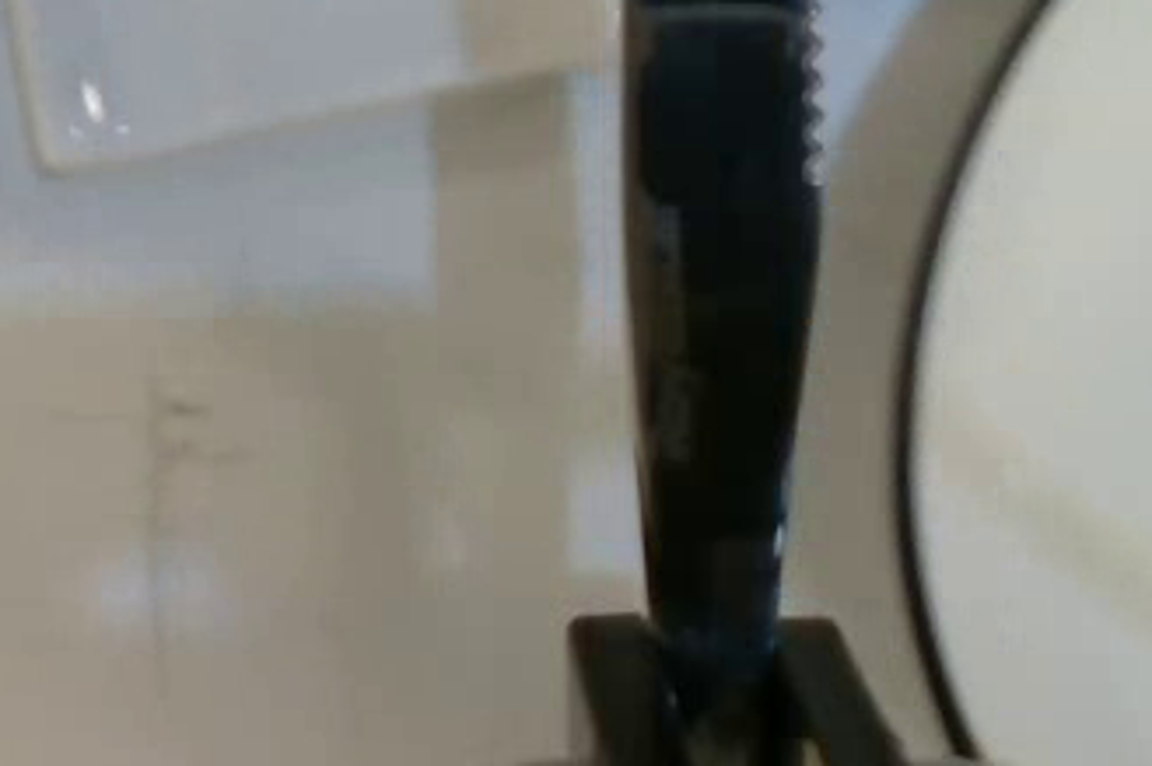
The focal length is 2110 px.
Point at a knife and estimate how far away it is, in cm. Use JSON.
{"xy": [719, 8], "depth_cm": 15.3}
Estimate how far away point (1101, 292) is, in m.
0.246
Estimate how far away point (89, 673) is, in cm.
27.4
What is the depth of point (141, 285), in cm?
26.8
